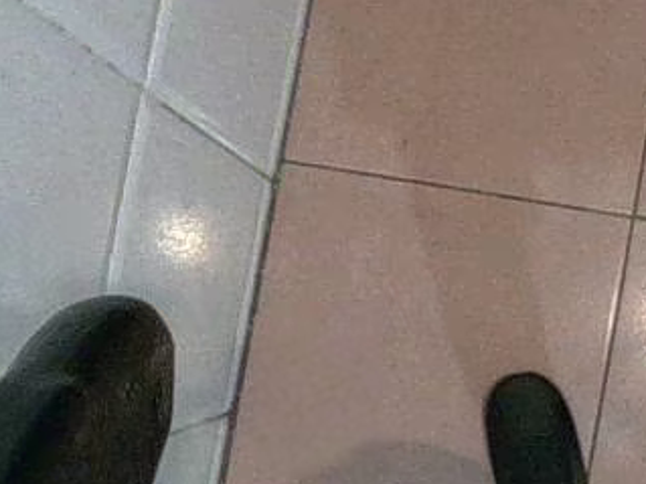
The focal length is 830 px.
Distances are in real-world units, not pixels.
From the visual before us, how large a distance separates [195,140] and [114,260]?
107 mm

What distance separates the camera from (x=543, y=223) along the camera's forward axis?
2.111ft

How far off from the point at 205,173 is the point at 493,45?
26.4 cm

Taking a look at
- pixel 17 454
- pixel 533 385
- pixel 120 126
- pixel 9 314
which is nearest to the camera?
pixel 17 454

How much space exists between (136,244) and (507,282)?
1.017 ft

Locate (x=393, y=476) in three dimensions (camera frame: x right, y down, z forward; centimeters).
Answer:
(5.8, 19.1, 65.5)

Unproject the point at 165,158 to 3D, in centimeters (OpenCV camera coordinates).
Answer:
(-8.8, -4.6, 47.8)

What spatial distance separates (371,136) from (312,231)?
0.298 ft

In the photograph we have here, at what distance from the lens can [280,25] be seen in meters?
0.630

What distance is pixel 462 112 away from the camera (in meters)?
0.660

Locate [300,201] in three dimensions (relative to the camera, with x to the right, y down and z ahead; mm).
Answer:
(-17, -33, 684)

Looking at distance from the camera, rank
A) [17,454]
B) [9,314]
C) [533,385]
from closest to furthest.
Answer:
[17,454], [9,314], [533,385]

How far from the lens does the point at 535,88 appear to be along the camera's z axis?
65.0cm

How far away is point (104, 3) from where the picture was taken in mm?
389

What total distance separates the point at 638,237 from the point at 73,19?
0.448 meters

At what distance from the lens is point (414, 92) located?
669 millimetres

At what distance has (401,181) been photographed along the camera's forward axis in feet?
2.192

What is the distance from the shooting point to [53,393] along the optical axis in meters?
0.076

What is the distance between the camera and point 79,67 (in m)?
0.380

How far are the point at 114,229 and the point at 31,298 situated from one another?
75 mm

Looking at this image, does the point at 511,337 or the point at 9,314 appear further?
the point at 511,337
